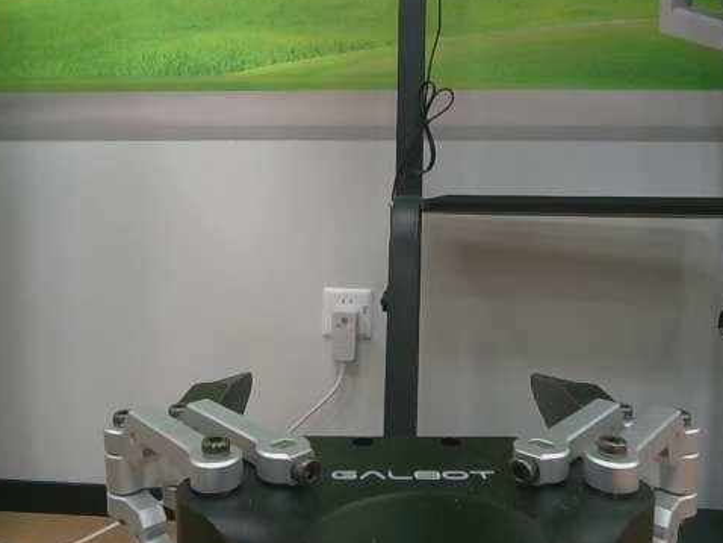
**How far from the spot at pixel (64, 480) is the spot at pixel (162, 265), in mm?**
My estimate is 448 mm.

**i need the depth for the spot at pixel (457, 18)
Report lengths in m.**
It's about 0.979 m away.

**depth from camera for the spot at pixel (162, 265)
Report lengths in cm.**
It's about 105.5 cm away.

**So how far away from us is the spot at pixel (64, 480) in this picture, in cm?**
That's 110.8 cm.

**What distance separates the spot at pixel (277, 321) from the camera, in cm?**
About 105.0 cm.

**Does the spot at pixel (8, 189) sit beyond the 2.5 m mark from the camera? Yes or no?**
No

